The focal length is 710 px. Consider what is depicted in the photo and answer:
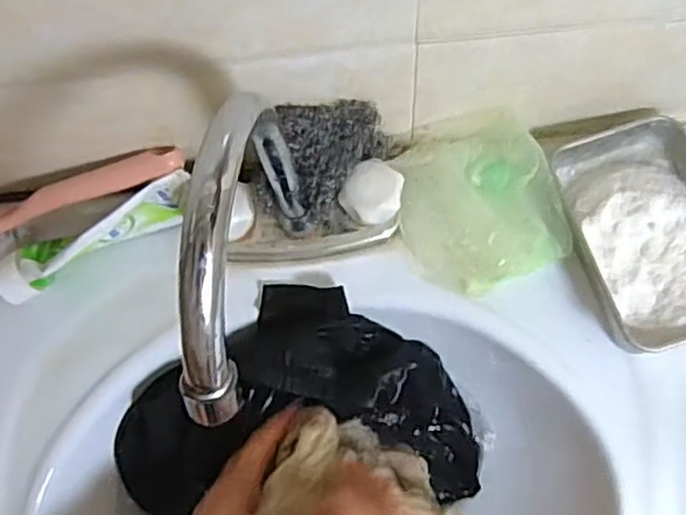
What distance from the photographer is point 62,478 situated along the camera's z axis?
493mm

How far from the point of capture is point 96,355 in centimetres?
50.3

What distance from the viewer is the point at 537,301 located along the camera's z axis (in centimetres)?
49.2

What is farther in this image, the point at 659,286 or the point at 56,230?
the point at 56,230

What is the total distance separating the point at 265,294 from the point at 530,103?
0.226 m

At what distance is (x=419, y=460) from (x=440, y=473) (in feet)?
0.060

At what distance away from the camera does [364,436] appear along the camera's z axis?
1.767 feet

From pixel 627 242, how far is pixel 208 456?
316 millimetres

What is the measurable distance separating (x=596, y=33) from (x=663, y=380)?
0.230m

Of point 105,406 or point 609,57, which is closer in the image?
point 609,57

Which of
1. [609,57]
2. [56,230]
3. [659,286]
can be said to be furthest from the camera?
[56,230]

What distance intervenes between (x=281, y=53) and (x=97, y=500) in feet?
1.089

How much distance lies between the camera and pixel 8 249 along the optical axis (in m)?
0.508

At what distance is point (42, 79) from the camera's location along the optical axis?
39.9 cm

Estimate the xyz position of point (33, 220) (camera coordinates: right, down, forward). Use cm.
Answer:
(-21.4, -2.8, 50.5)

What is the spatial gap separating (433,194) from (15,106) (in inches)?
10.75

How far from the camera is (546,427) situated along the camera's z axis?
1.713 ft

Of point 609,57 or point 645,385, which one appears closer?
point 609,57

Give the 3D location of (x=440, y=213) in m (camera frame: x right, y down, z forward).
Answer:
(0.069, -0.033, 0.499)

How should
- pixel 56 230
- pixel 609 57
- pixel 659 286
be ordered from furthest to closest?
pixel 56 230, pixel 659 286, pixel 609 57

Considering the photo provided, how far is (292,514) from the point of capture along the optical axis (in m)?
0.397

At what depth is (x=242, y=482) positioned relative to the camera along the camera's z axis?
450 millimetres

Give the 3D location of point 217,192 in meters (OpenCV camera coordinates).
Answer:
(-0.049, -0.027, 0.282)
